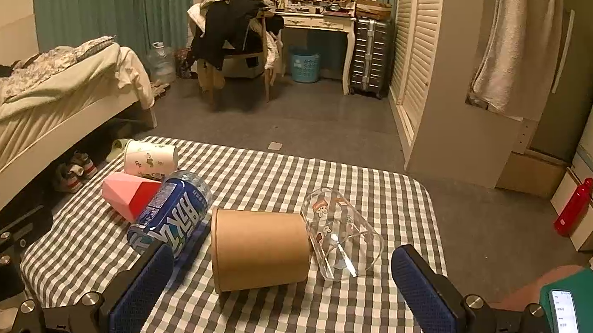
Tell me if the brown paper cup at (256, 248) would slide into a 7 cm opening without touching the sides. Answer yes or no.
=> no
